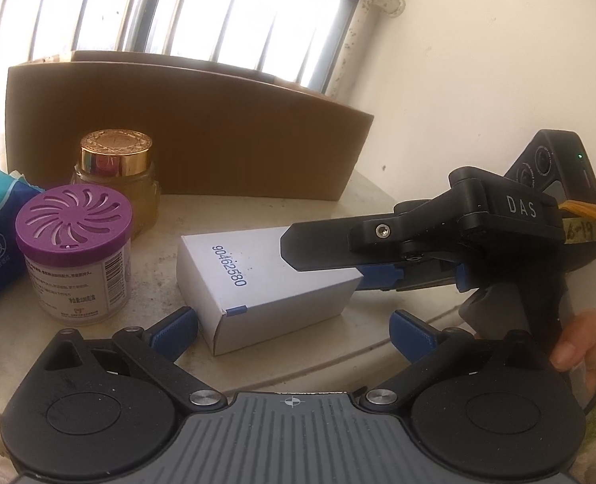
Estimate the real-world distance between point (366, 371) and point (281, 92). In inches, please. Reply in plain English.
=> Measured point to point, point (366, 371) and point (281, 92) are 9.4 in apart.
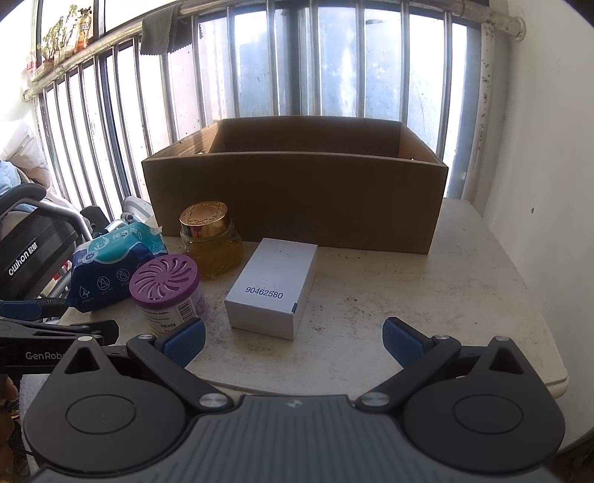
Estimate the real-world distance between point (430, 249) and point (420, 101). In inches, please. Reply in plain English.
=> Measured point to point, point (430, 249) and point (420, 101) are 20.4 in apart.
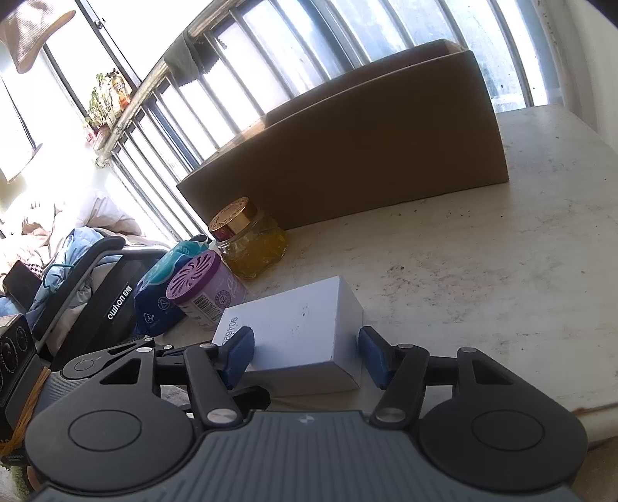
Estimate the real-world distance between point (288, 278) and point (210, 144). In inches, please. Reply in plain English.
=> Measured point to point, point (288, 278) and point (210, 144) are 35.2 in apart.
